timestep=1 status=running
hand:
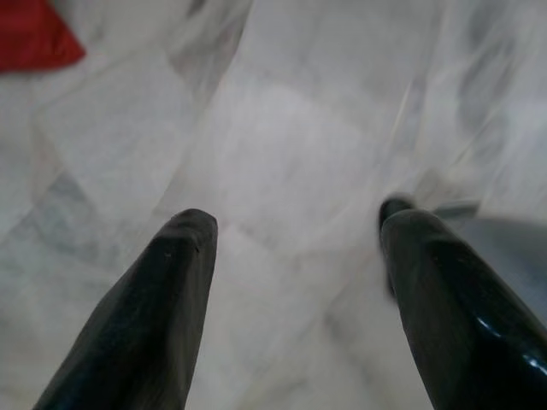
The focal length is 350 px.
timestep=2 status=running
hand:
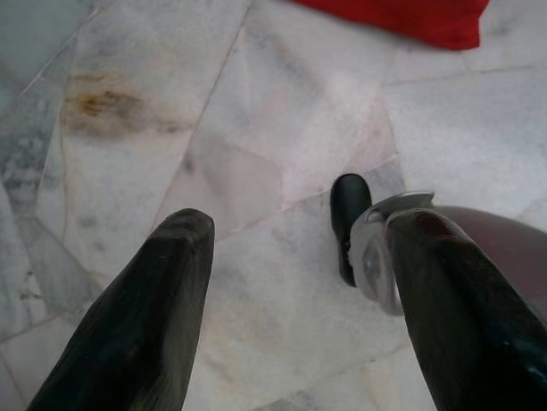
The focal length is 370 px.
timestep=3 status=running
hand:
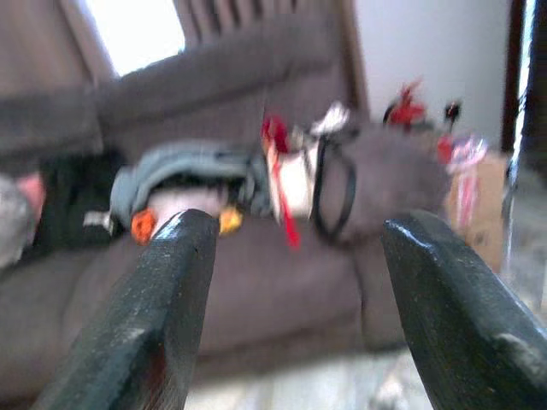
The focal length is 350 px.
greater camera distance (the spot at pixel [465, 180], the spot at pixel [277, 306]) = The spot at pixel [465, 180].
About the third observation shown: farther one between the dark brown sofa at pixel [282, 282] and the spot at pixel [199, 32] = The spot at pixel [199, 32].
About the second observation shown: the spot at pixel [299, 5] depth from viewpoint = 0.611 metres.
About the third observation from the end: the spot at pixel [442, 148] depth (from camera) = 0.613 metres.
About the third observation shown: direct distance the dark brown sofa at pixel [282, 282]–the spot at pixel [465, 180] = 0.600 metres.
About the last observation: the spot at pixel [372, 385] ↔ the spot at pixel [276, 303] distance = 0.368 metres.
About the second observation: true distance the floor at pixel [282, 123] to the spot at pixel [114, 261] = 0.401 metres.
